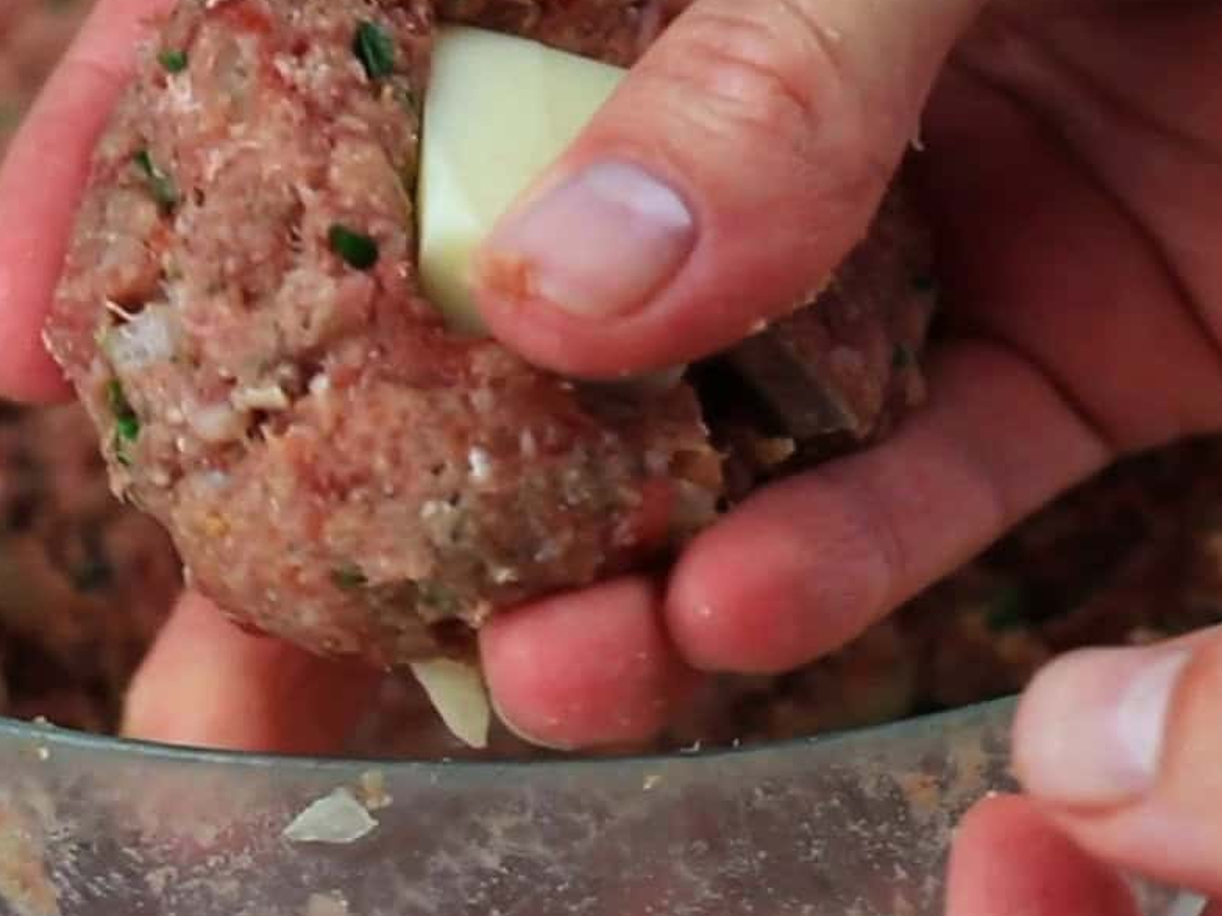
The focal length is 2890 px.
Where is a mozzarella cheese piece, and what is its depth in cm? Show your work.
Position in the image: (490, 145)
Endpoints: (431, 300), (532, 46)
Size in pixels = √((532 − 431)² + (300 − 46)²) = 273 px
Physical size ≈ 2.6 cm
Depth = focal length × physical size / size in pixels = 2890 × 2.6 / 273 = 27.5 cm
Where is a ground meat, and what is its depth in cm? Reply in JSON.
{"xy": [341, 339], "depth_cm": 27.2}
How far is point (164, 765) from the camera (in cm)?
27.3
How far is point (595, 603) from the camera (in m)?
0.283
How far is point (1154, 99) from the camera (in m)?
0.355
